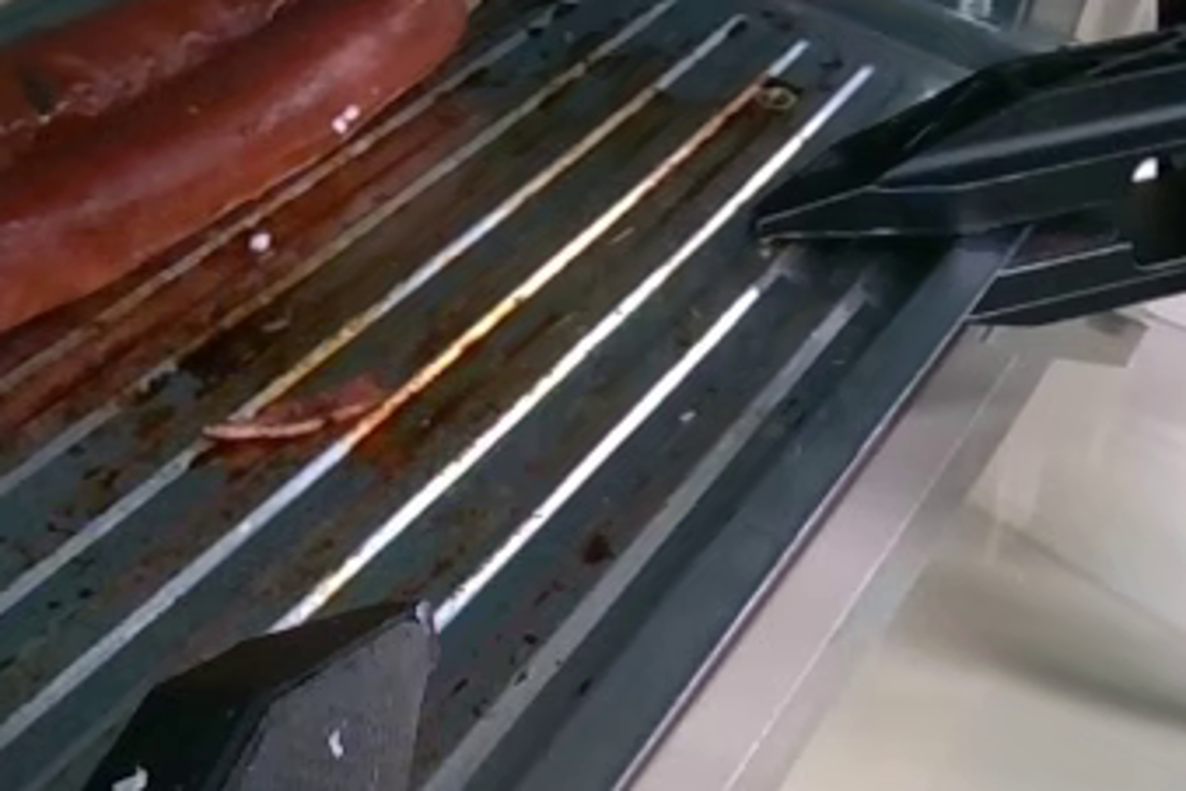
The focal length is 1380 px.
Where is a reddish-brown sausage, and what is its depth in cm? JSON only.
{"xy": [26, 239], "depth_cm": 17.2}
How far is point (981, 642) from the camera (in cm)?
26.6
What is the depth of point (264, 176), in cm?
19.3
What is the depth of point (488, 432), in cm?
17.2
